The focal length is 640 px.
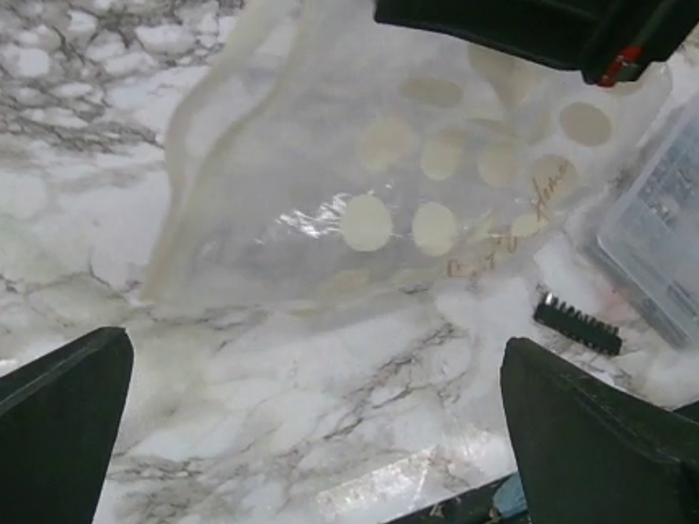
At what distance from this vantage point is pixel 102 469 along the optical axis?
0.430 feet

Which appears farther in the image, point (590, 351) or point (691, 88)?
point (691, 88)

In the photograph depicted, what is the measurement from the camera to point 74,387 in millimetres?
116

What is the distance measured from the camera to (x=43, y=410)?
0.341ft

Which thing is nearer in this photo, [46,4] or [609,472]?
[609,472]

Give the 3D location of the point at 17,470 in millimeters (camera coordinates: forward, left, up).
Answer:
(96, 51, -32)

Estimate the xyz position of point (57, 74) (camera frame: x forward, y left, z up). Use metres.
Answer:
(0.424, 0.195, 0.126)

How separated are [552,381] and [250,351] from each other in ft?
1.084

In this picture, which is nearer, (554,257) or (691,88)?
(554,257)

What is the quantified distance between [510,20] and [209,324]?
270 millimetres

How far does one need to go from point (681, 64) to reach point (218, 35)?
43.3 cm

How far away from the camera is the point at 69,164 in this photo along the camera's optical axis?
41.5 cm

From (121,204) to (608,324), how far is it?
38.1 centimetres

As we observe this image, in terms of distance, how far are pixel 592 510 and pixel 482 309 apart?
1.300ft

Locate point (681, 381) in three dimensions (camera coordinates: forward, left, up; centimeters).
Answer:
(53.0, -27.5, -9.9)

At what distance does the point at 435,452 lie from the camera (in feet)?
1.479

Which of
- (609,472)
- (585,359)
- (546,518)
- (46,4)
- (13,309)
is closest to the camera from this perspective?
(609,472)

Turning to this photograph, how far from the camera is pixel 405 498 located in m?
0.437

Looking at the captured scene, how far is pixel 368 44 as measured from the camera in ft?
0.835

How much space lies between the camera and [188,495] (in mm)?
395

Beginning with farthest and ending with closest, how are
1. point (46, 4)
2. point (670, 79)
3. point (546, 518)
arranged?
1. point (670, 79)
2. point (46, 4)
3. point (546, 518)

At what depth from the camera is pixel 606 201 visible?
54.4 centimetres

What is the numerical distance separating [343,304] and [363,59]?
22.3 centimetres
